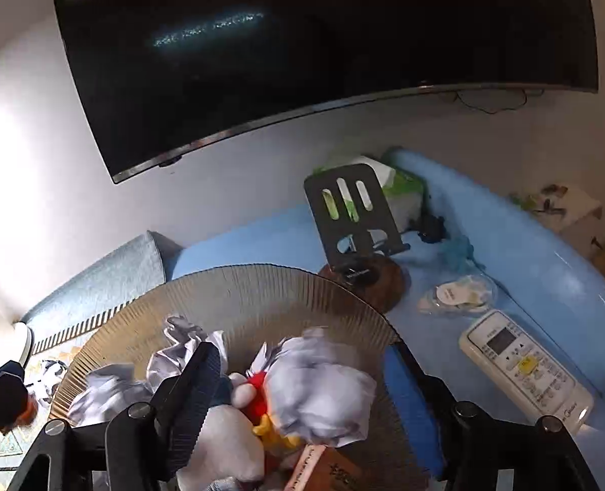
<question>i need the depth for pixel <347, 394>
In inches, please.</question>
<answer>The camera is 6 inches from pixel <347, 394>.</answer>
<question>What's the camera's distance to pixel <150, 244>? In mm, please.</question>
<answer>The camera is 409 millimeters from pixel <150, 244>.</answer>
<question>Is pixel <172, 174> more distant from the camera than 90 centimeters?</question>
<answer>no</answer>
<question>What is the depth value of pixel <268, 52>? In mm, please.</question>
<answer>Its depth is about 254 millimeters.</answer>
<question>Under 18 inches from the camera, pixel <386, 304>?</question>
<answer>yes</answer>
